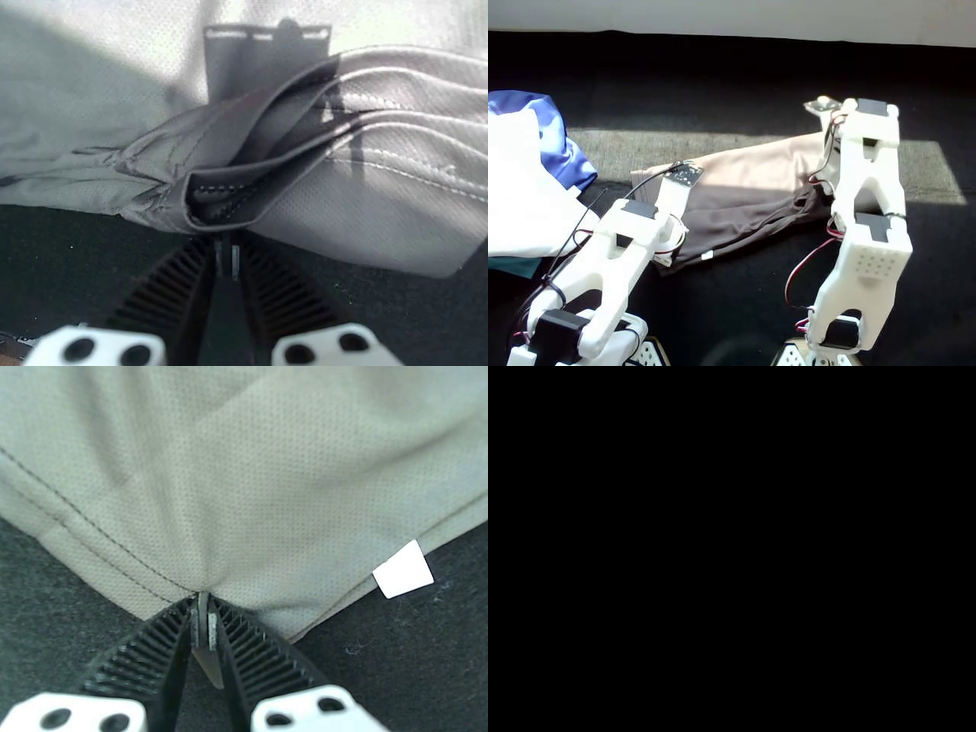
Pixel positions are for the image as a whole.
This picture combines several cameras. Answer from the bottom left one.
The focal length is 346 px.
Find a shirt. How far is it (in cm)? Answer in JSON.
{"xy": [266, 480], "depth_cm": 13.4}
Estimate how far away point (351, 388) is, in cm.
12.5
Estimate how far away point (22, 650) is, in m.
0.148
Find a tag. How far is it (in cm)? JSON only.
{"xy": [402, 568], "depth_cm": 14.5}
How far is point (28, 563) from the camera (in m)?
0.134
